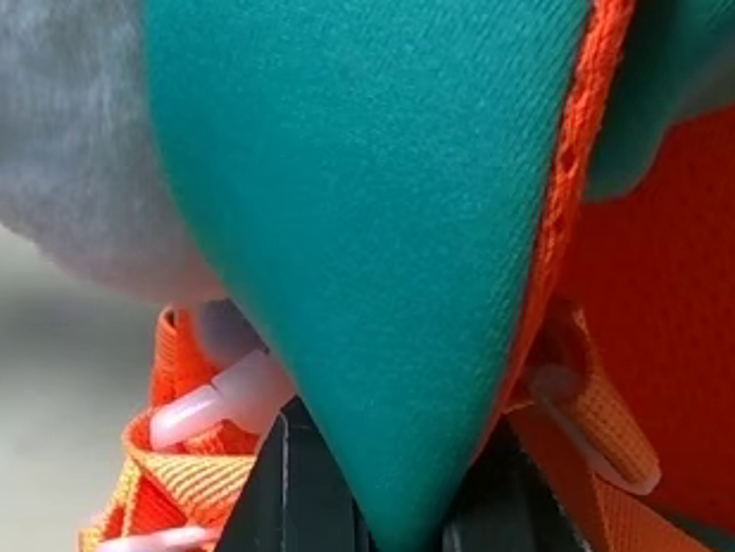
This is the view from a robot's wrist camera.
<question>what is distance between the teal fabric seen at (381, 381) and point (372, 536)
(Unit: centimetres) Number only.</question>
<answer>1.7</answer>
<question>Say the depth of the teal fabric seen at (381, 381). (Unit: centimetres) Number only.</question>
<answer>8.7</answer>
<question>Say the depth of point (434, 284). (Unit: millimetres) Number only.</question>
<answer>81</answer>
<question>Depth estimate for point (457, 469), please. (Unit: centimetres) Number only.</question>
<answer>9.0</answer>
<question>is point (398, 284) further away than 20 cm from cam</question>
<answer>No</answer>
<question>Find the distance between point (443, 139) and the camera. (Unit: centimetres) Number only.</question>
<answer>7.6</answer>
